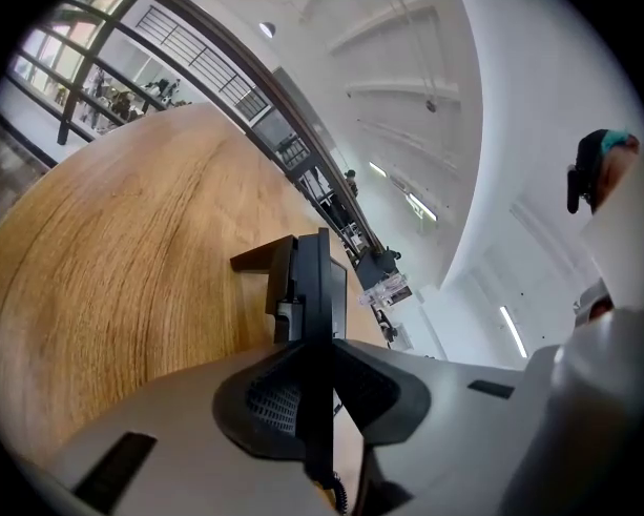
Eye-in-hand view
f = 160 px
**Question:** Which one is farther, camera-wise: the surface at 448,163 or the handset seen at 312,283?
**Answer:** surface at 448,163

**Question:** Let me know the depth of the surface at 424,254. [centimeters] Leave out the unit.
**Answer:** 385.1

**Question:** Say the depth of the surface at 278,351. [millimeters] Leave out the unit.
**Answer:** 87

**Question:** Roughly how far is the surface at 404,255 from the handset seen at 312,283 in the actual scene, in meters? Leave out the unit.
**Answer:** 4.599

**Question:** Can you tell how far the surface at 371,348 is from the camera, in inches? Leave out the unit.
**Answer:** 3.4

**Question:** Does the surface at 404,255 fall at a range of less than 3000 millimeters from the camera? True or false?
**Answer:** False

